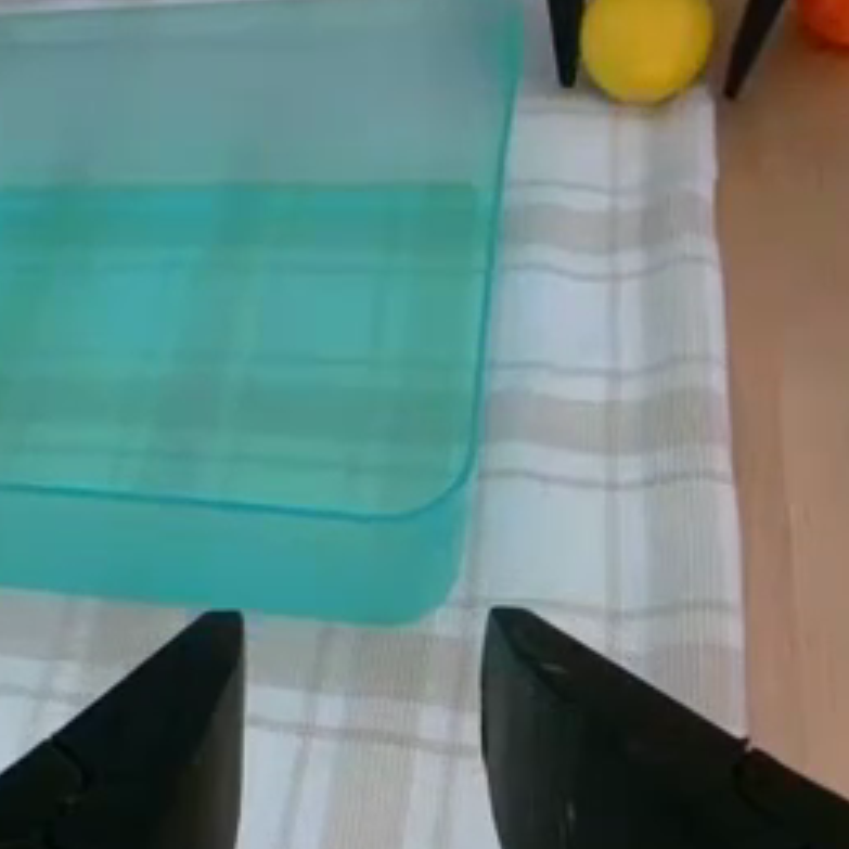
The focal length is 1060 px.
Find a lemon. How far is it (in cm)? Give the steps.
Position in the image: (648, 11)
Edge pixels: (583, 30), (710, 30)
Span in the image = 710 - 583 = 127 px
Actual span ~ 4.1 cm
Distance from the camera = focal length * actual span / span in the image = 1060 * 4.1 / 127 = 34.2 cm
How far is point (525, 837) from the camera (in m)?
0.09
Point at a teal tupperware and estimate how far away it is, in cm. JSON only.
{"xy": [37, 333], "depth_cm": 35.6}
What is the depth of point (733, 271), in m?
0.32
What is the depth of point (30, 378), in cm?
34.6
